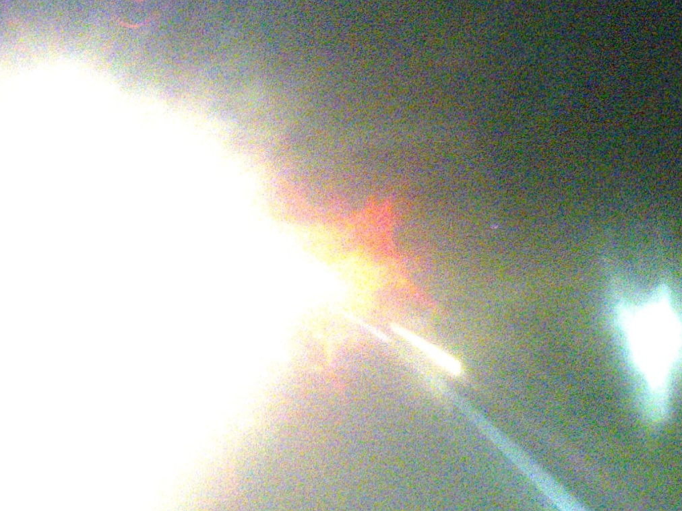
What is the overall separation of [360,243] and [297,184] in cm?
88

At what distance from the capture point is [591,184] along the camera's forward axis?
44.9m

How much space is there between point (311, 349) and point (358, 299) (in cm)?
70

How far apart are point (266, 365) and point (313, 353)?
1.63 ft

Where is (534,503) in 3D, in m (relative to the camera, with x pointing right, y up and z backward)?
(1.21, -1.55, -14.44)

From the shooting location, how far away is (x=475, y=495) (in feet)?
42.8

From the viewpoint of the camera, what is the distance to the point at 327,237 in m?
23.7

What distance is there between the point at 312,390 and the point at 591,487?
443 inches

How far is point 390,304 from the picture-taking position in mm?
23618

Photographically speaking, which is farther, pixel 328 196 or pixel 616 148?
pixel 616 148

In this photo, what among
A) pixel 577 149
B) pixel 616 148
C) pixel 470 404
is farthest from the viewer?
pixel 577 149

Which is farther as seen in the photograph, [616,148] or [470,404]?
[616,148]

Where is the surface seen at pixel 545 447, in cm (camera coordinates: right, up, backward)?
(141, -131, -1592)

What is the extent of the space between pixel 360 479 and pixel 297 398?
32.6 feet

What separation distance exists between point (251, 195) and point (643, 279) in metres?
8.82

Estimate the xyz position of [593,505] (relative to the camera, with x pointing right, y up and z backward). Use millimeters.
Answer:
(1350, -1333, -12349)

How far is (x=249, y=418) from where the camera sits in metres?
23.6

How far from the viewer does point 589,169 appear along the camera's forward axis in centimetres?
4485

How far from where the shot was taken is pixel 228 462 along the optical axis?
14.8 meters

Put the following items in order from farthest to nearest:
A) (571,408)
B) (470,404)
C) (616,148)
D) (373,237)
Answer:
(616,148) > (373,237) > (470,404) > (571,408)

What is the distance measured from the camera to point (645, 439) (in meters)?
14.9

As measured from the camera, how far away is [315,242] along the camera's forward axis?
23638 mm

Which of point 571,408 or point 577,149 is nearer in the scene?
point 571,408
